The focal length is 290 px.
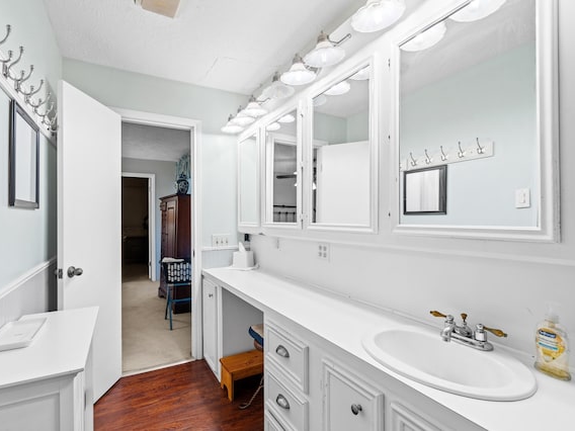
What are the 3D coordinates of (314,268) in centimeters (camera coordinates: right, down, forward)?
(18, 35, 194)

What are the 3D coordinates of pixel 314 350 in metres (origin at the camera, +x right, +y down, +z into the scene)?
(0.11, 0.56, 1.21)

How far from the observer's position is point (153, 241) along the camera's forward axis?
5878 mm

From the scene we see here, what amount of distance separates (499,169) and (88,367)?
1.92 m

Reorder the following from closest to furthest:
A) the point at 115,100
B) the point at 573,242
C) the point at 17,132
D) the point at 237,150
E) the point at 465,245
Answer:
the point at 573,242 → the point at 465,245 → the point at 17,132 → the point at 115,100 → the point at 237,150

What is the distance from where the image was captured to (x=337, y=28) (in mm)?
1564

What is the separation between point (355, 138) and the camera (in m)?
1.54

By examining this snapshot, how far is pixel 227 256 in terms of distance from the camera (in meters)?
2.80

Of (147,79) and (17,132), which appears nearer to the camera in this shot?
(17,132)

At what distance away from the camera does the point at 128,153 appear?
5.25 meters

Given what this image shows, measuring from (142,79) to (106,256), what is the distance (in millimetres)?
1498

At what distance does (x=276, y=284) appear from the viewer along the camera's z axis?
2.03 m

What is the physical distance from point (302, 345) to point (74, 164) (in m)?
1.82

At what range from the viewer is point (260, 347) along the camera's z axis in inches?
80.4

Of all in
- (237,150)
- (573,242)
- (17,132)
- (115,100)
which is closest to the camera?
(573,242)

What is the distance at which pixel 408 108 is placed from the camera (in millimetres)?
1284

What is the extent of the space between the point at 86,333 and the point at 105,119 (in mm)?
1617

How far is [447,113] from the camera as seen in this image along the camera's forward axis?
3.88 ft

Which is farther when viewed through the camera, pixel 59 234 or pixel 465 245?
pixel 59 234

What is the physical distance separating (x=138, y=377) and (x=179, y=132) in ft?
10.3

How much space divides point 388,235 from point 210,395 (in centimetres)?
173

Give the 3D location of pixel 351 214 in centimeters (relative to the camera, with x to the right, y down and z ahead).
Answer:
(34, 0, 155)
